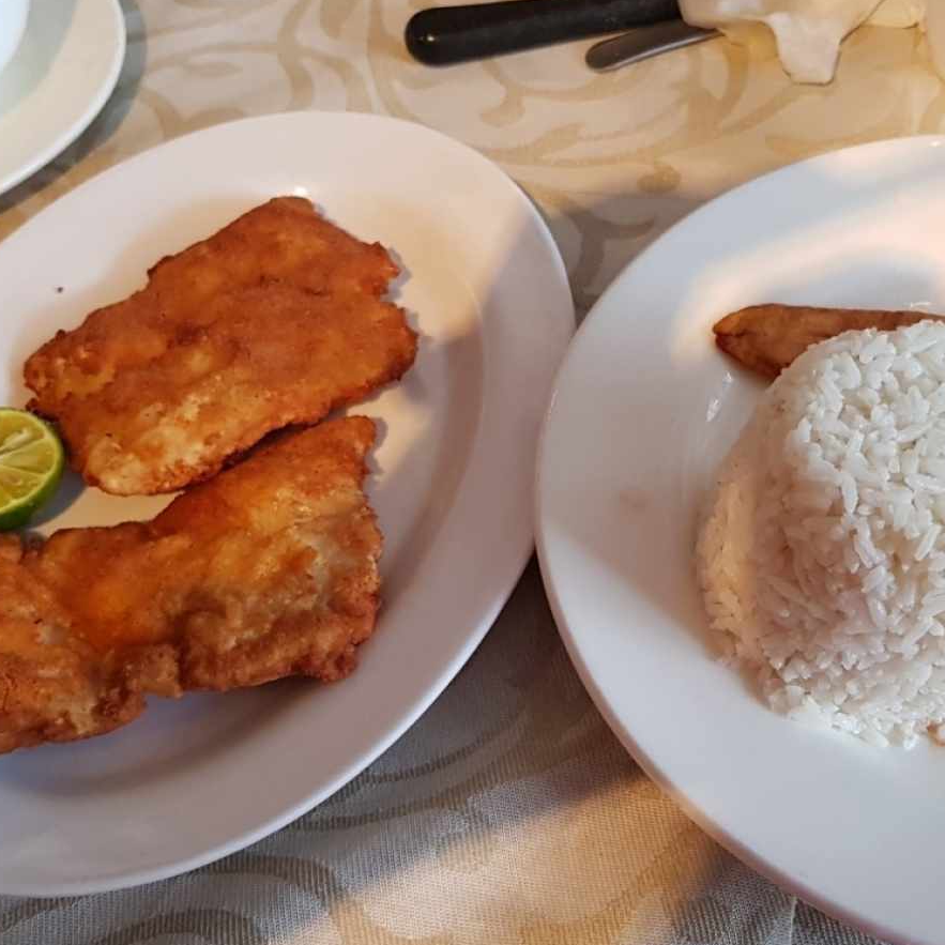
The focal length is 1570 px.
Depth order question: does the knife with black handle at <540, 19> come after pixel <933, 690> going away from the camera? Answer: Yes
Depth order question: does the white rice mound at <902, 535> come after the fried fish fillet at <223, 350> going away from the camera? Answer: No
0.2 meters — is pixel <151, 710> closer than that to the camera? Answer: No
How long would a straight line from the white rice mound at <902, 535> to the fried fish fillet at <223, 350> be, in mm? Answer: That's roughly 219 millimeters.
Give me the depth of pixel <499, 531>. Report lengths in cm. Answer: 42.9 centimeters.
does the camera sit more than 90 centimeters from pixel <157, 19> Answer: No
